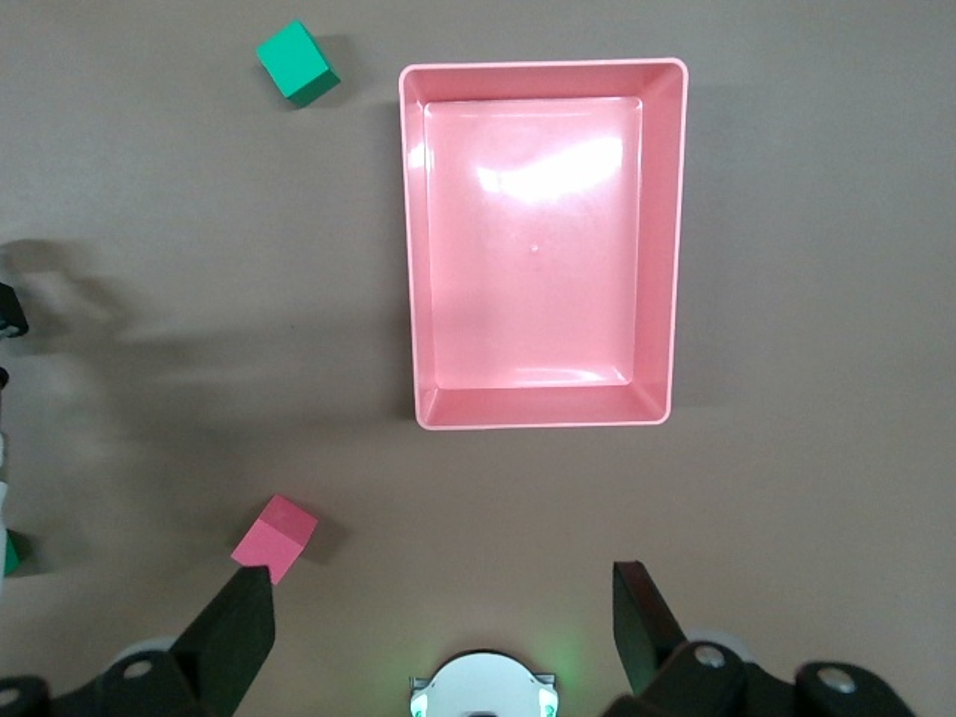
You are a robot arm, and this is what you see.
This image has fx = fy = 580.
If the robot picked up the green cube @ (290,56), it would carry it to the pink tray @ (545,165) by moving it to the right in the frame.
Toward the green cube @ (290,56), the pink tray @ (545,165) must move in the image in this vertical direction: up.
